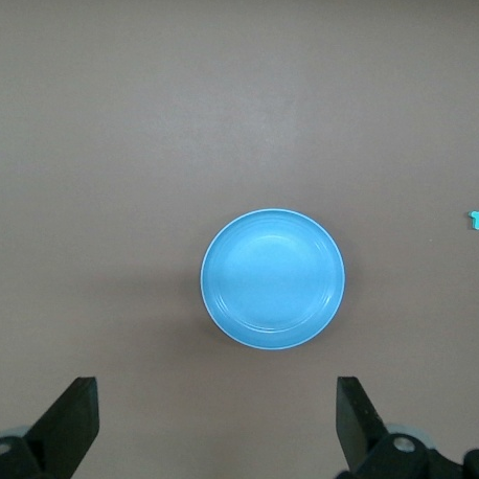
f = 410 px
Input: Tell me how far the end effector's fingertips are from the blue plate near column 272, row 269. (in inches) Just the number.
Output: 16.2
